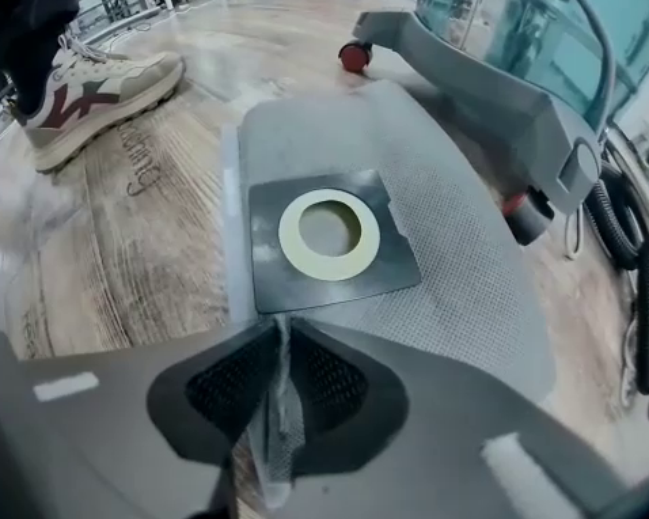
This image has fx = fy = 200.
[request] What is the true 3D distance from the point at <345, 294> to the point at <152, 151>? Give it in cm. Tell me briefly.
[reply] Estimated: 23.8 cm.
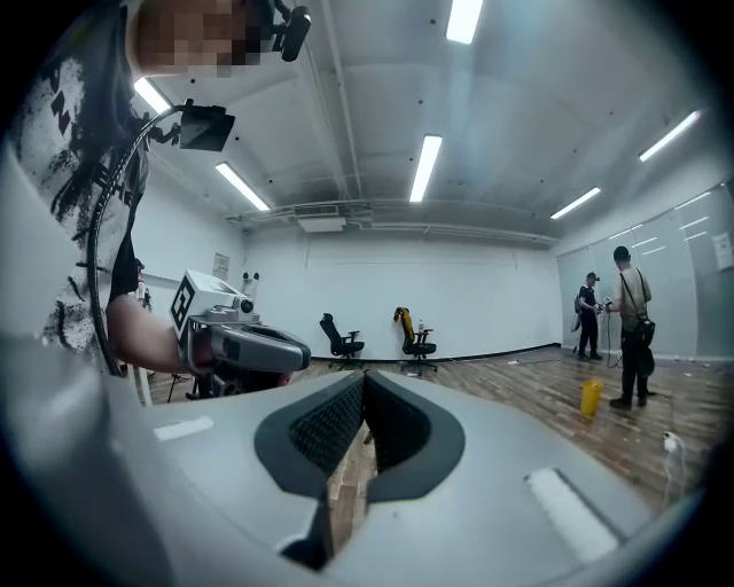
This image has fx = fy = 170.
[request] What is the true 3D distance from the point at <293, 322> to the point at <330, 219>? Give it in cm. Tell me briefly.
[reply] Estimated: 238.4 cm.
